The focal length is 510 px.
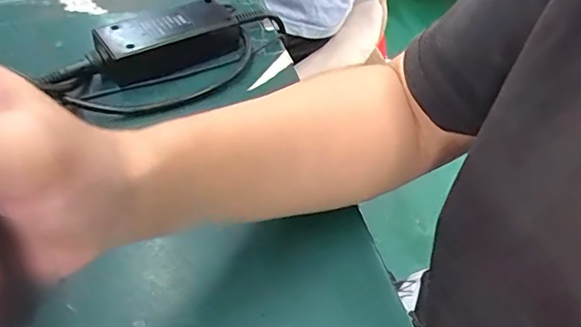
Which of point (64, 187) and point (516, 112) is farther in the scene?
point (516, 112)

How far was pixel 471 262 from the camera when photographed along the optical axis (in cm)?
33.1

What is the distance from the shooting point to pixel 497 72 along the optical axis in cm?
28.2

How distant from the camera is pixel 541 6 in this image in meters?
0.25

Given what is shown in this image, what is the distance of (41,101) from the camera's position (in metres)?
0.18

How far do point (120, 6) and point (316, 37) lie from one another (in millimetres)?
442

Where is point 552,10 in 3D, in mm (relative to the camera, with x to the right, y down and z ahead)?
(126, -74, 244)

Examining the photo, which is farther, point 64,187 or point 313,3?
point 313,3

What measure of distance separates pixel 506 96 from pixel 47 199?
231mm

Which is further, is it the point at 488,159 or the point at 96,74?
the point at 96,74

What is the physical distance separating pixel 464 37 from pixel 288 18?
58.1 cm

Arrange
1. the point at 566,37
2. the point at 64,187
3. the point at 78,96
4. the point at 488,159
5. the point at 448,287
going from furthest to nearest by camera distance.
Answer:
the point at 78,96
the point at 448,287
the point at 488,159
the point at 566,37
the point at 64,187

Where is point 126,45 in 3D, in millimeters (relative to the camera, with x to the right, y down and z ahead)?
(-134, -97, 418)

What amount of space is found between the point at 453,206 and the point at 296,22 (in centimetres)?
59.0

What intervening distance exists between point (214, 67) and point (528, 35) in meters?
0.27

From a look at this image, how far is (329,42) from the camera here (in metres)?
0.92

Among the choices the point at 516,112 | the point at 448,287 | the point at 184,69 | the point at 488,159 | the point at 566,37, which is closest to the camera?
the point at 566,37

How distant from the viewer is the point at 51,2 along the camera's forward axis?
516 mm

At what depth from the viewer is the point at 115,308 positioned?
300 millimetres

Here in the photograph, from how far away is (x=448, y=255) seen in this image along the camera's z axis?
348 mm

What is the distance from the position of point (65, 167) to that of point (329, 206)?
0.19 metres

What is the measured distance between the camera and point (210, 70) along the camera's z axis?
0.45m

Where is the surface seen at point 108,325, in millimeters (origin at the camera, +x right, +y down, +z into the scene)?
(-104, 93, 295)
